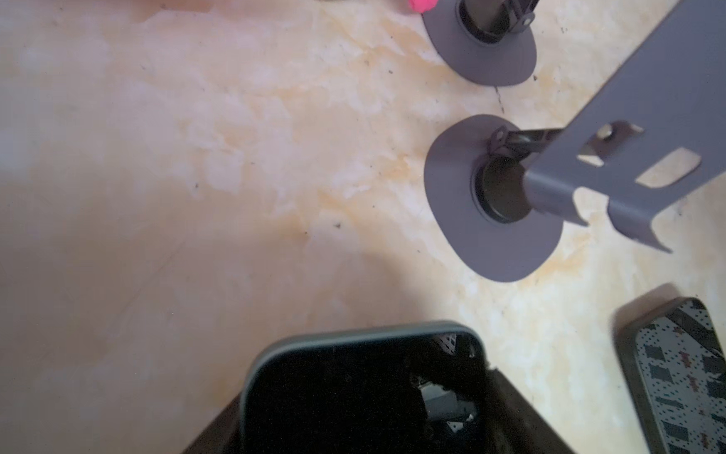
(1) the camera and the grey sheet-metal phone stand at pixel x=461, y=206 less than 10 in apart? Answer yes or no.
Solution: yes
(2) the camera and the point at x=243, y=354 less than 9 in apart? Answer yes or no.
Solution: yes
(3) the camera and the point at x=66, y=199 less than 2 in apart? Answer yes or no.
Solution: no
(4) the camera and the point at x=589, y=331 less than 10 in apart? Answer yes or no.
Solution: yes
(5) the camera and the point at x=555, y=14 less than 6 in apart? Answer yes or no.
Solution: no
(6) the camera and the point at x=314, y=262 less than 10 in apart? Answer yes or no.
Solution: yes
